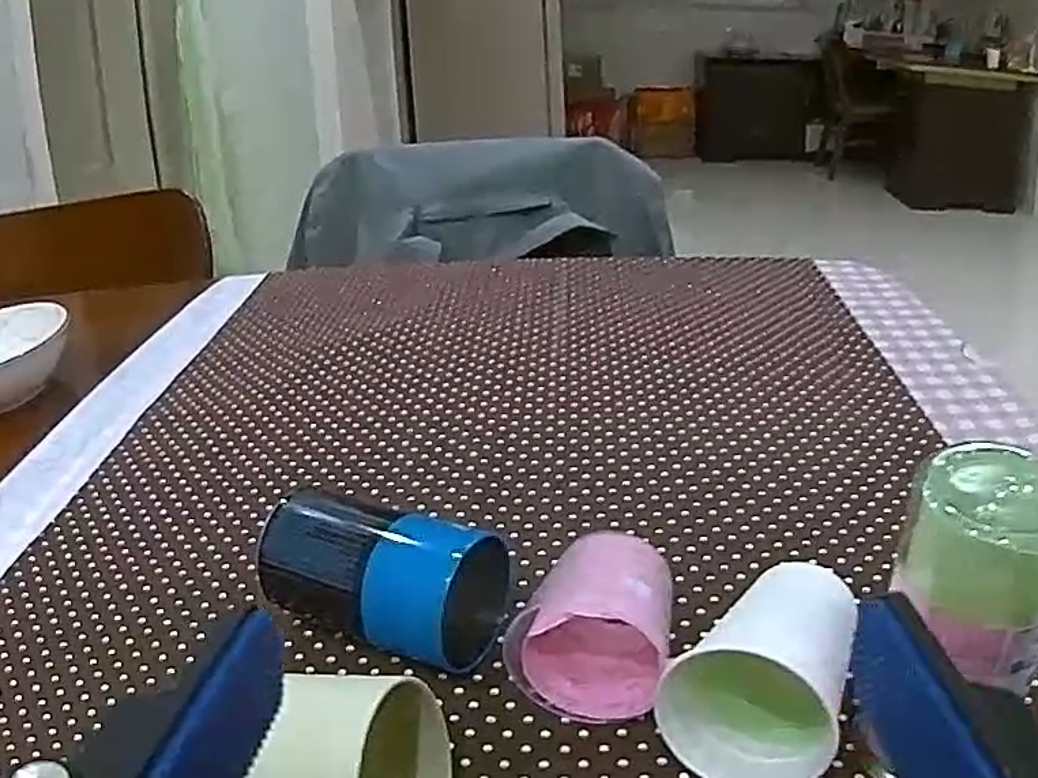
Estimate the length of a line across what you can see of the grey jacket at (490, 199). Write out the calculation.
True size ≈ 49.9 cm
Endpoints: (302, 206), (665, 194)
Size in the image = √((665 − 302)² + (206 − 194)²) = 363 px
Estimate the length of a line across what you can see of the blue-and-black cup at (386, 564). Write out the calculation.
True size ≈ 6.3 cm
Endpoints: (367, 646), (399, 512)
Size in the image = √((399 − 367)² + (646 − 512)²) = 138 px
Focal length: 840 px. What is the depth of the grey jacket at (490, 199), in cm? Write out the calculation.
Distance from the camera = focal length × true size ÷ size in the image = 840 × 49.9 ÷ 363 = 115.5 cm
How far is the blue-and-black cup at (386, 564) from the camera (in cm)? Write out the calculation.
Distance from the camera = focal length × true size ÷ size in the image = 840 × 6.3 ÷ 138 = 38.3 cm
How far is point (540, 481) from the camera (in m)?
0.518
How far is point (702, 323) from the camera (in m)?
0.730
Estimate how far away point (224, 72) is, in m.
2.226
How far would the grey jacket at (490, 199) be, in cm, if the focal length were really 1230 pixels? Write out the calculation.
Distance from the camera = focal length × true size ÷ size in the image = 1230 × 49.9 ÷ 363 = 169.1 cm
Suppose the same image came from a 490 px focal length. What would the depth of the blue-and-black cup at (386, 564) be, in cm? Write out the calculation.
Distance from the camera = focal length × true size ÷ size in the image = 490 × 6.3 ÷ 138 = 22.4 cm
